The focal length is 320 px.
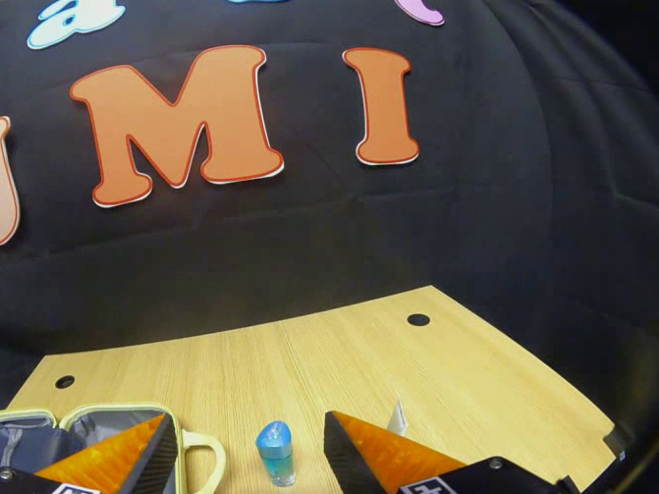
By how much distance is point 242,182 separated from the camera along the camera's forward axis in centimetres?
56.5

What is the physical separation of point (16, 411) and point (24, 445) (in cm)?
8.6

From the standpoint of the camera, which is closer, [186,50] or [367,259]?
[186,50]

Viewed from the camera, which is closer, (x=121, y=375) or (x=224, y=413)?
(x=224, y=413)

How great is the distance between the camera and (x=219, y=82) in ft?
1.54

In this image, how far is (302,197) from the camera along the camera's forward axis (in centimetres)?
62.7

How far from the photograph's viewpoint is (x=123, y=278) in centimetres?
54.4

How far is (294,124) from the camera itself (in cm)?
55.8

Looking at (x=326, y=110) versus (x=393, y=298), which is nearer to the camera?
(x=326, y=110)

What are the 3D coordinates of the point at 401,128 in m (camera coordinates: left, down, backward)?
(-0.174, -0.295, -0.648)

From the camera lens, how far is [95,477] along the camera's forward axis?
2.18 inches

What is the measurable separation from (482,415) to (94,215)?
79.4 cm

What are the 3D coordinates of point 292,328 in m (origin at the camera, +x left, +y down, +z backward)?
(0.082, 0.215, -0.711)

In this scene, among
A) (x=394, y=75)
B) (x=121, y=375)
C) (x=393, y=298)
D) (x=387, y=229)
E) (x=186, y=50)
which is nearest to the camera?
(x=186, y=50)

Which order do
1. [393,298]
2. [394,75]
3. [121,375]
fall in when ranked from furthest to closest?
[393,298], [394,75], [121,375]

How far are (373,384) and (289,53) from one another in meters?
0.70

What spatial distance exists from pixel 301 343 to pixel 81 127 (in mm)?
664

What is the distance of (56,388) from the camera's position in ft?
1.42

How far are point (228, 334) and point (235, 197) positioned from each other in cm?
37.1

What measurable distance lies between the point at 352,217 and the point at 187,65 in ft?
1.57

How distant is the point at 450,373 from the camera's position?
519 millimetres

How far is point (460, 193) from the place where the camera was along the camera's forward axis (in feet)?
2.57

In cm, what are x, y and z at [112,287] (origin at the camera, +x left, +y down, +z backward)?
(44.8, 8.9, -54.2)
